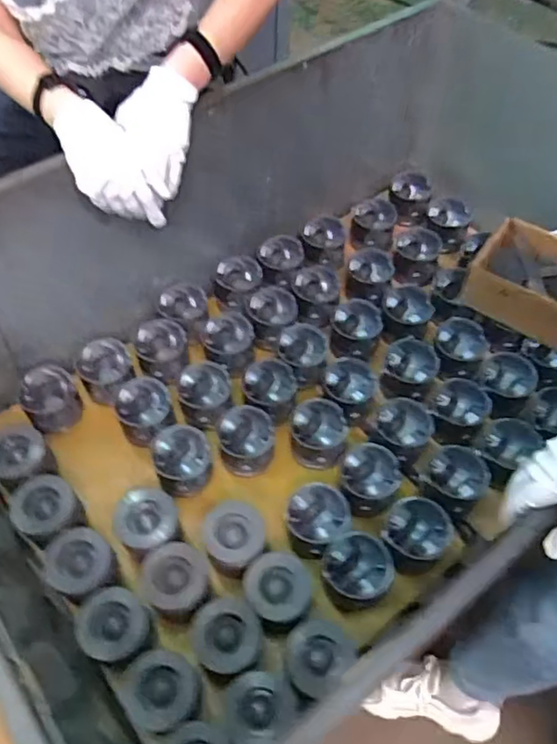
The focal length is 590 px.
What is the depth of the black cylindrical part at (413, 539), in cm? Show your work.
Opposite edges: (417, 496), (417, 574)
Actual size ≈ 11.5 cm
Apparent size = 574 − 496 = 78 px
Distance = focal length × actual size ÷ apparent size = 590 × 11.5 ÷ 78 = 87.0 cm
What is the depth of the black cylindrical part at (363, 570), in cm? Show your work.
Opposite edges: (357, 531), (357, 610)
Actual size ≈ 11.2 cm
Apparent size = 610 − 531 = 79 px
Distance = focal length × actual size ÷ apparent size = 590 × 11.2 ÷ 79 = 83.6 cm
